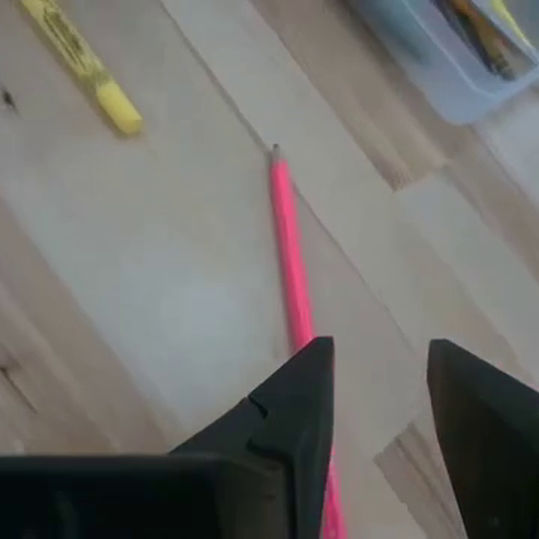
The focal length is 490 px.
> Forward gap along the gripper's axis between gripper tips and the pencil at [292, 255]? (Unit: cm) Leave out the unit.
8.4
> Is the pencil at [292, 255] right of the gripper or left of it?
left
